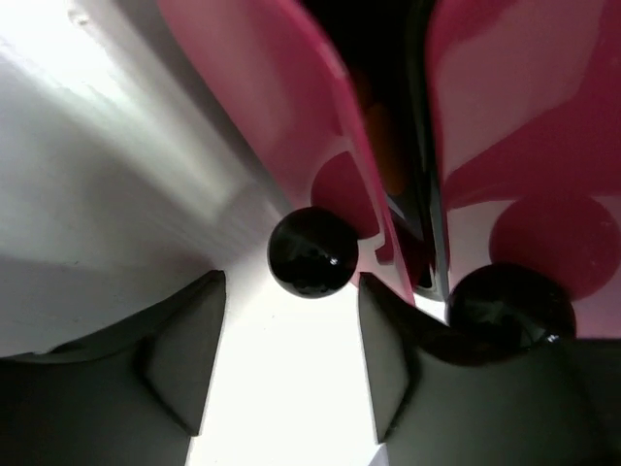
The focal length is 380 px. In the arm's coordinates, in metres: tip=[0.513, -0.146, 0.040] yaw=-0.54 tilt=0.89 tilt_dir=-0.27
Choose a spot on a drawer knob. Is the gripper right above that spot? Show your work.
Drawer knob: pixel (312, 250)
Spot straight below the gripper: (249, 254)
Offset right in the image: about -0.008 m, after correcting for the viewing angle (in raw pixels, the point is right of the landing spot)
Offset up in the image: about 0.031 m
Image right, in the arm's axes = (cos(yaw), sin(yaw)) = (cos(-0.54), sin(-0.54)) = (0.858, -0.514)
Image up, in the arm's axes = (-sin(yaw), cos(yaw)) = (0.514, 0.858)
Move = offset right * image right + offset up * image up = -0.008 * (0.858, -0.514) + 0.031 * (0.514, 0.858) = (0.009, 0.031) m
Target = tip + move = (0.513, -0.146) + (0.009, 0.031) = (0.522, -0.115) m
Length of the move = sqrt(0.009^2 + 0.031^2) = 0.032 m
Lined up (within 0.02 m)? 0.032 >= 0.02, so no
